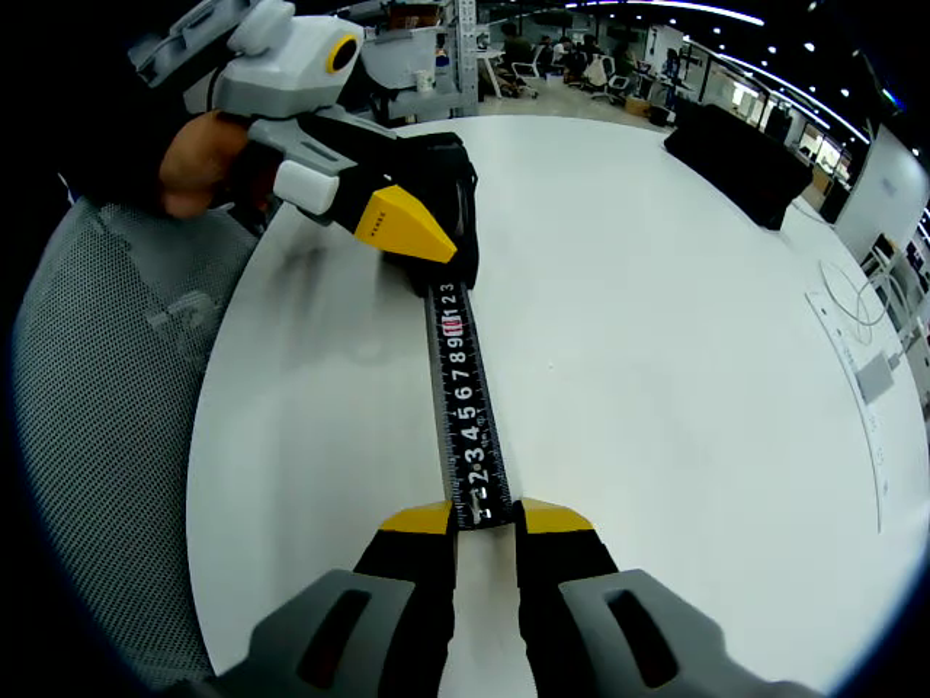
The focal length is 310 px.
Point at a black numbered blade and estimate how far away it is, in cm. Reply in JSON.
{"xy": [470, 447], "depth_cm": 12.5}
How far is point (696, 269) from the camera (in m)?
0.198
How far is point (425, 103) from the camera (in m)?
0.694
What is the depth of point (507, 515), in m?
0.110
